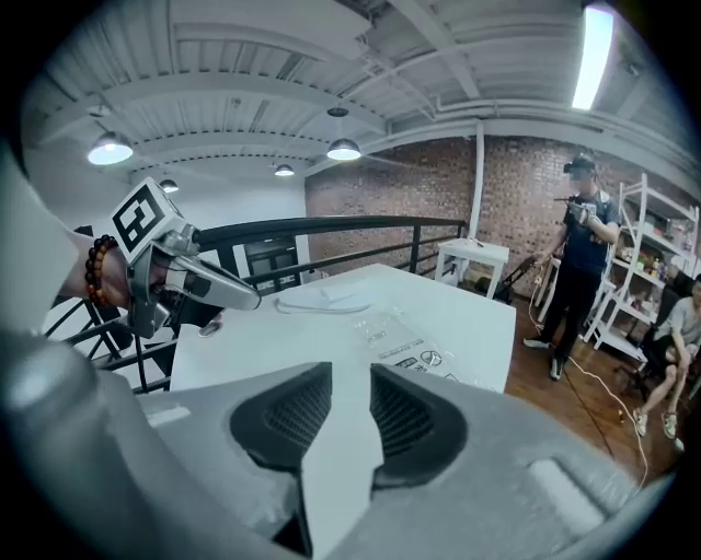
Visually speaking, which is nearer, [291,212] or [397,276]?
[397,276]

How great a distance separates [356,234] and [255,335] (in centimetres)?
414.7

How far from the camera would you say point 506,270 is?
200.5 cm

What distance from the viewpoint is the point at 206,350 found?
274 mm

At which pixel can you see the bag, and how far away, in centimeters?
(412, 343), 31.6 centimeters

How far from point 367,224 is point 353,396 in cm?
92.3

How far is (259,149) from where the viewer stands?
11.522 feet

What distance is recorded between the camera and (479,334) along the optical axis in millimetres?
321

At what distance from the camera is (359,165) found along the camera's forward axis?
363.2 cm

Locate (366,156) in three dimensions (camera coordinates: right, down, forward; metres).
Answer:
(0.349, -2.990, 3.421)

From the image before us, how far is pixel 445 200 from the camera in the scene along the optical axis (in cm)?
251.0

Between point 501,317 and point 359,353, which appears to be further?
point 501,317

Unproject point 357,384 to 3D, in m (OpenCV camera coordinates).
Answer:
(0.009, 0.163, 0.237)

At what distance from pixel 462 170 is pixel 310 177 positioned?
4852mm

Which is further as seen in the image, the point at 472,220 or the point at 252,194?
the point at 252,194

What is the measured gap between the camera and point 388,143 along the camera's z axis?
284.7 centimetres

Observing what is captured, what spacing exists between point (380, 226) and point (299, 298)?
0.79 metres

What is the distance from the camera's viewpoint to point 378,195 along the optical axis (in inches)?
137.72

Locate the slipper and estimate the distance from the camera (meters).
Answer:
[323,298], 0.487 meters
